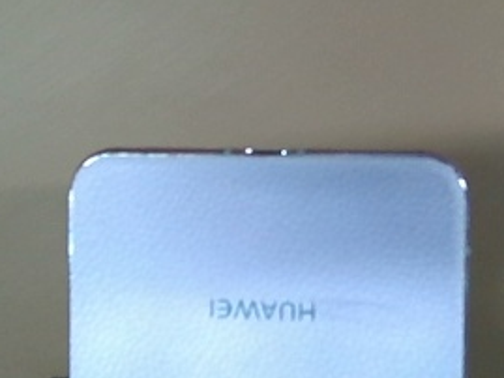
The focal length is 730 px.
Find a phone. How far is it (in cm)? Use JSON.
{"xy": [268, 300], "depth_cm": 13.3}
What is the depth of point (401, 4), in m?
0.200
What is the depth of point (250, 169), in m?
0.133
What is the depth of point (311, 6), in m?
0.200
